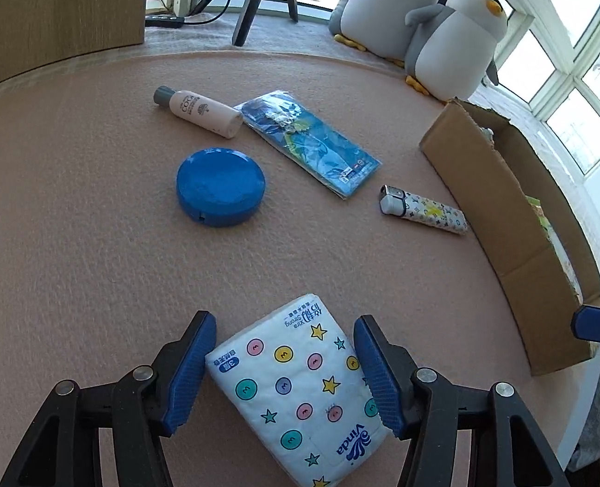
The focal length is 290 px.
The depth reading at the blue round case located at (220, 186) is 5.7 in.
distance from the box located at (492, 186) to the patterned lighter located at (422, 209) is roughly 2.8 in
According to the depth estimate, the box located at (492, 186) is 7.5 in from the camera.
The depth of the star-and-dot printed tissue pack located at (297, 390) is 3.8 in.
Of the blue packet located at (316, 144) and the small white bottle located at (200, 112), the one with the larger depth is the blue packet.
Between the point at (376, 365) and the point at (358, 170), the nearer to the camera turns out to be the point at (376, 365).
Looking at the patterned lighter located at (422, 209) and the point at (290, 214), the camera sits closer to the point at (290, 214).
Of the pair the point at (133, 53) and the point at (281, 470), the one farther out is the point at (133, 53).
